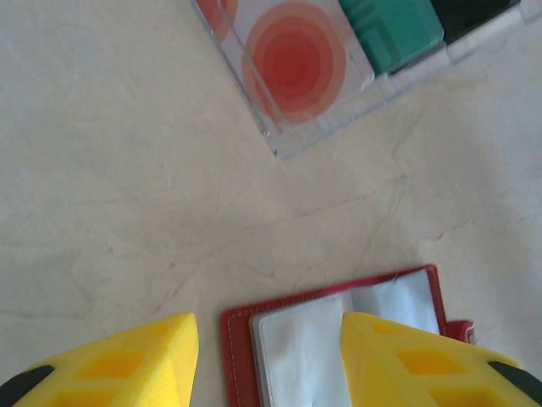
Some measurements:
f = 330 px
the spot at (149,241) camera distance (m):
0.139
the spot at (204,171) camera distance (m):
0.158
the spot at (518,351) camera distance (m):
0.274
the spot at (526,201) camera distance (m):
0.335
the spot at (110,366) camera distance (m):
0.071
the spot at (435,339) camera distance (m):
0.071
